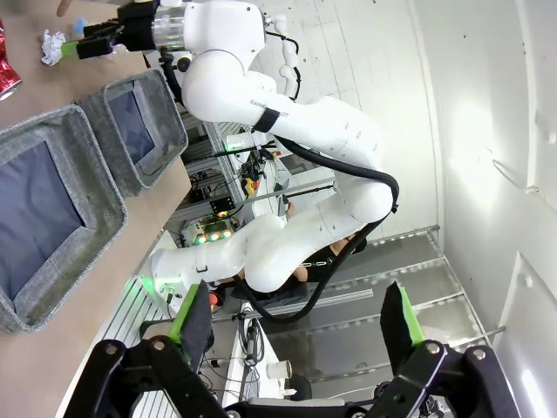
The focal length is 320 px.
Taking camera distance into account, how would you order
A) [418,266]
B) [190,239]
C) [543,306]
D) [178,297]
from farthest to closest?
[418,266], [190,239], [543,306], [178,297]

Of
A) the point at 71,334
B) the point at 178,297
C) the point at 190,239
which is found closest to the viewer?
the point at 71,334

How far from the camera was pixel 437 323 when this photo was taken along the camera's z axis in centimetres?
294.2

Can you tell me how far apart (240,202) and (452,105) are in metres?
2.233

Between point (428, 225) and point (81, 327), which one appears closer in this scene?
point (81, 327)

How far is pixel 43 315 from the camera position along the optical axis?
0.966 feet

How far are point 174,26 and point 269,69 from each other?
283.3 centimetres

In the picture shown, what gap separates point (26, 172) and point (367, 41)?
3250mm

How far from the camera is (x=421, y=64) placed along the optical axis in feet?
9.427

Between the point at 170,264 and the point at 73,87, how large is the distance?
0.552 meters

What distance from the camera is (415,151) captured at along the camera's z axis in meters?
3.360

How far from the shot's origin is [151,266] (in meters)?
0.865

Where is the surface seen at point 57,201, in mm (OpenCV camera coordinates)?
(-357, -13, 424)

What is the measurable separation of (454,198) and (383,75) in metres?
1.530

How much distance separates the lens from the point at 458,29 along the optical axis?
2043 mm

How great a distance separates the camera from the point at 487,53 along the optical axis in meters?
1.774

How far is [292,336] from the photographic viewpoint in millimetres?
3367

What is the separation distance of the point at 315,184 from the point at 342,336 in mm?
1675

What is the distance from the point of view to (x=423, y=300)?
10.645ft

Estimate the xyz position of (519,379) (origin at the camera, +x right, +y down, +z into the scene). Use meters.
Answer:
(2.200, 1.551, 1.974)

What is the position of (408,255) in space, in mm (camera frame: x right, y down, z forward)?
(1658, 592, 3789)

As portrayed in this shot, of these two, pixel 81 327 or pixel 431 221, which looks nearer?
pixel 81 327

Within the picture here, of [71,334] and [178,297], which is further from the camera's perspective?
[178,297]
